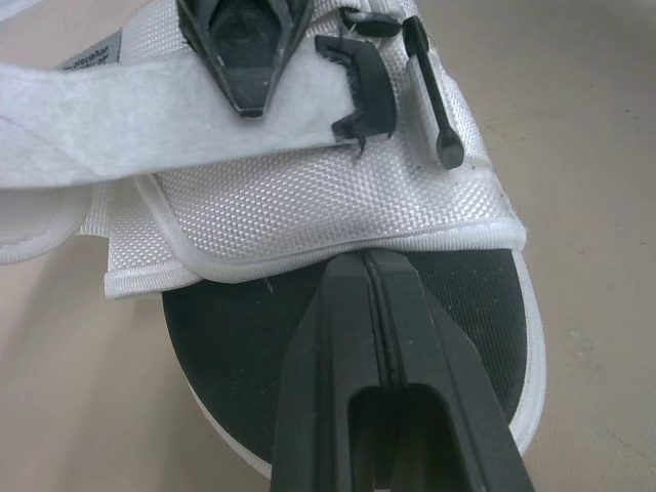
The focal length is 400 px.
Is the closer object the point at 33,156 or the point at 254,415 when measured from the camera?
the point at 33,156

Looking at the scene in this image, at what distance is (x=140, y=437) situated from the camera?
0.109 meters

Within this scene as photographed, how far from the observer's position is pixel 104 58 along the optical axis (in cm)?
12.1

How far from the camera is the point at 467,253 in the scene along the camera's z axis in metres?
0.102

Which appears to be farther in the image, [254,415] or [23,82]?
[254,415]

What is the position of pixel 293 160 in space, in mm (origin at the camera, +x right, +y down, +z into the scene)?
(-8, -19, 88)

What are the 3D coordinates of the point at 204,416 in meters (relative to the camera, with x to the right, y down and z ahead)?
(-0.032, 0.043, 0.102)

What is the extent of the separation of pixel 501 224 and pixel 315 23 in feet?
0.208

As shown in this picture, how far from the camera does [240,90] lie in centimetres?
7.6

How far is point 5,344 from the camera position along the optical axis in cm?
14.7

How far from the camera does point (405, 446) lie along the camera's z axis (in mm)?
60

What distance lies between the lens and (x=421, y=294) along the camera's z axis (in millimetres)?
69

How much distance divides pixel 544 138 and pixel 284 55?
3.85 inches

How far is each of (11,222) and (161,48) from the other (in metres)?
0.063

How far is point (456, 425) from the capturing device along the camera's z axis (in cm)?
5.2

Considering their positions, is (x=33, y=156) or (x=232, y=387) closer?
(x=33, y=156)

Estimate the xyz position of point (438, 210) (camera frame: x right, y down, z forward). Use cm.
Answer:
(2.3, -0.8, 8.8)

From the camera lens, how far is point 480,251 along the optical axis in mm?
102

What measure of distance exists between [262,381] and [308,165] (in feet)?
0.180

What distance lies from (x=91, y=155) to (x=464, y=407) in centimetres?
7.9

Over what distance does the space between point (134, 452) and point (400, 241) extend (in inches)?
3.62
